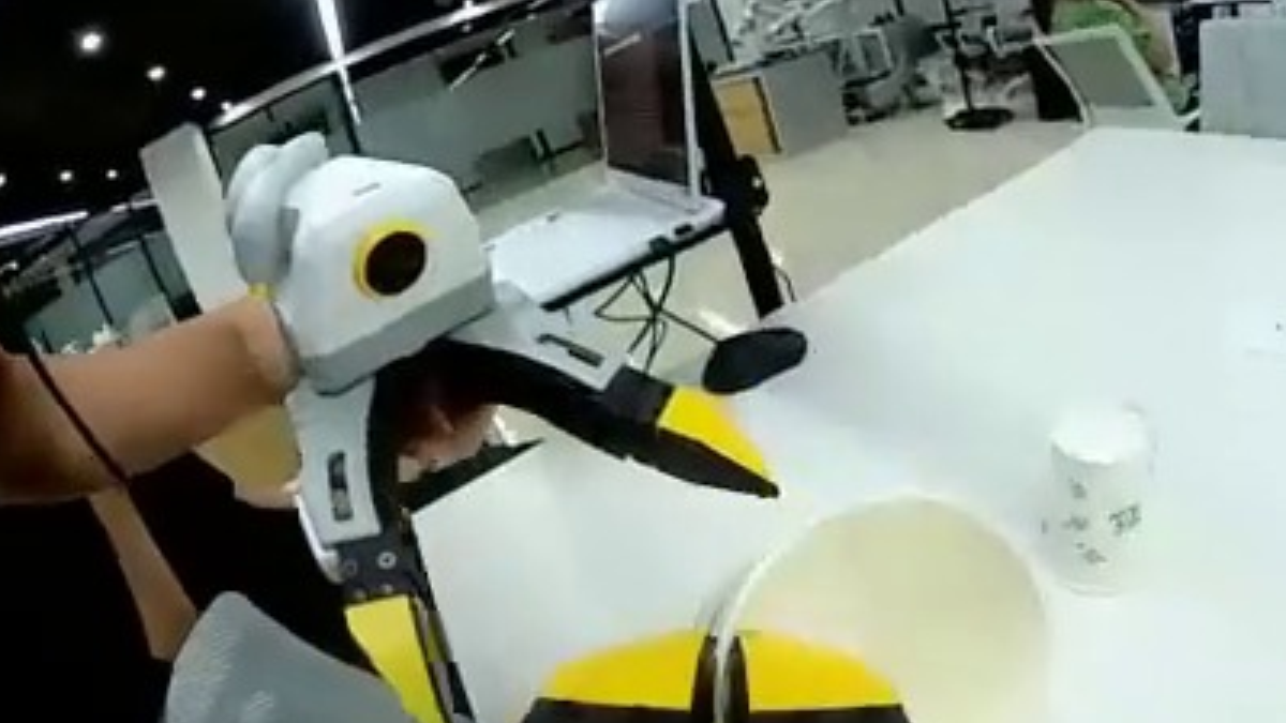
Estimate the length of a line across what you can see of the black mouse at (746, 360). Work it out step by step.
Real size ≈ 10.0 cm
Opposite edges: (705, 375), (805, 341)
Size in pixels = √((805 - 705)² + (375 - 341)²) = 106 px
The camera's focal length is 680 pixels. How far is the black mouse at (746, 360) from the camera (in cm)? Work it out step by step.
Depth = focal length × real size / size in pixels = 680 × 10.0 / 106 = 64.2 cm
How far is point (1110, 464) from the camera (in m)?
0.272
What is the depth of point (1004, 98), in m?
4.219
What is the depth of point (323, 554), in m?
0.168
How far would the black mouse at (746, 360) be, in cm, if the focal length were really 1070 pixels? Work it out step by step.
Depth = focal length × real size / size in pixels = 1070 × 10.0 / 106 = 100.9 cm
